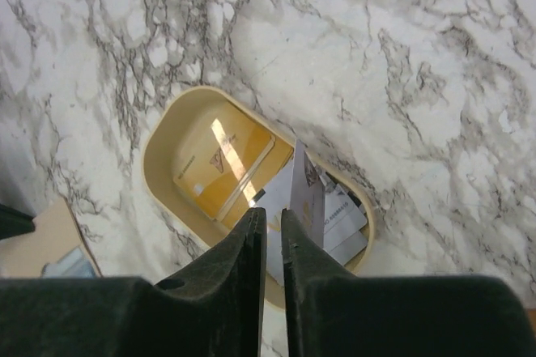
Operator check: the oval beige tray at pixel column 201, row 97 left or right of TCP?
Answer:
Left.
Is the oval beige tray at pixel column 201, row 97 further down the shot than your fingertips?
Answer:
No.
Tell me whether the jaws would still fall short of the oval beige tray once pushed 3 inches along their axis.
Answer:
Yes.
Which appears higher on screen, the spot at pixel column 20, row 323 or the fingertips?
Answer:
The fingertips.
